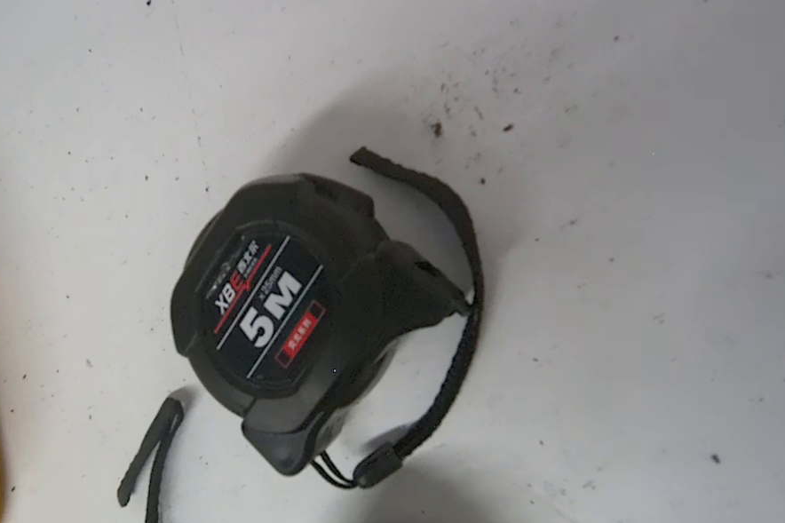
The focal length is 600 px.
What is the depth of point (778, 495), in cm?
14.7
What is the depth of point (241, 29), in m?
0.21
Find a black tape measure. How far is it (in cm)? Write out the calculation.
Pixel: (297, 299)
Opposite edges: (235, 411), (454, 192)
Size in pixels = √((454 − 235)² + (411 − 192)²) = 310 px
Physical size ≈ 8.7 cm
Depth = focal length × physical size / size in pixels = 600 × 8.7 / 310 = 16.8 cm
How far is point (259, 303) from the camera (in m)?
0.17
